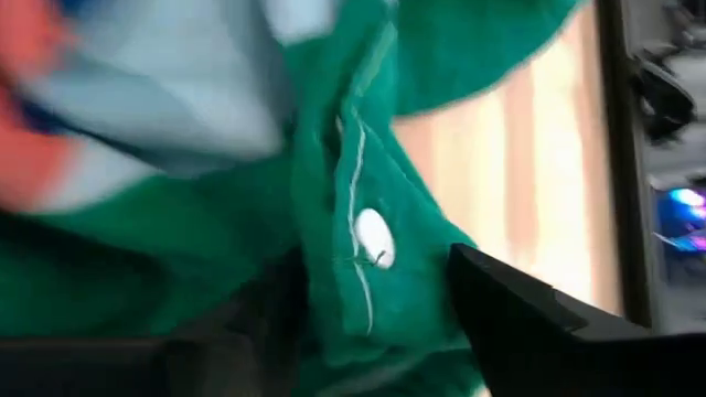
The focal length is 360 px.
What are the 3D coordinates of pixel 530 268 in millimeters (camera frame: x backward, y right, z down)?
(-211, 105, 41)

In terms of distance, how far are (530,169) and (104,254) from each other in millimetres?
223

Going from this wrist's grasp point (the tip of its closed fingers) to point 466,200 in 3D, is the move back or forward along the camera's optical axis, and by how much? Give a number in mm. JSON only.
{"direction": "forward", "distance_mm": 81}

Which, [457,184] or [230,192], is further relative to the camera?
[457,184]

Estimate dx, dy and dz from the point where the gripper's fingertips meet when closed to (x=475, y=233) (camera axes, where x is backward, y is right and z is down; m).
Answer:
(-0.082, 0.055, -0.001)

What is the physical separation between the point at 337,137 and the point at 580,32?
284 millimetres

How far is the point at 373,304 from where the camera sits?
8.7cm

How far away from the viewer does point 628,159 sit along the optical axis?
273 mm

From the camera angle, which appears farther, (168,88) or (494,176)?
(494,176)

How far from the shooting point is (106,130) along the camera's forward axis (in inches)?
4.16

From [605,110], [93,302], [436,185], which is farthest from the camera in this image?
[605,110]

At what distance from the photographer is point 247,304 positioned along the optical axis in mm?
66

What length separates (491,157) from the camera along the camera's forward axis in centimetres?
20.5

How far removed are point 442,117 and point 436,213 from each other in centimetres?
9.9

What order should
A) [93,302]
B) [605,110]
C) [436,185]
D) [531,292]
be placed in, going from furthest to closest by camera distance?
[605,110] → [436,185] → [93,302] → [531,292]

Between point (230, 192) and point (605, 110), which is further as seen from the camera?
point (605, 110)

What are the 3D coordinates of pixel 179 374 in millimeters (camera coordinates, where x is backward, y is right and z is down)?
(-36, -18, 18)

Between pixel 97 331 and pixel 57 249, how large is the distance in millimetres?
26

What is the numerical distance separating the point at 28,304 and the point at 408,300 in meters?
0.103

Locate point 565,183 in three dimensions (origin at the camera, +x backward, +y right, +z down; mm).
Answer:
(-242, 145, -11)

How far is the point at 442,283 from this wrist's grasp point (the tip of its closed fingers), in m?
0.018

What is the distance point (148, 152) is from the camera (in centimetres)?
11.3

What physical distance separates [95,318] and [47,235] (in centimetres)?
2.7

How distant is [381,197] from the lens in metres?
0.097

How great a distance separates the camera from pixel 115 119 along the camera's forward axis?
0.347ft

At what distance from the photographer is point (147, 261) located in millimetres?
112

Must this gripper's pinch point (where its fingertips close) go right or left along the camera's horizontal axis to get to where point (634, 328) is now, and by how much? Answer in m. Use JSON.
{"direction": "right", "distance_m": 0.037}
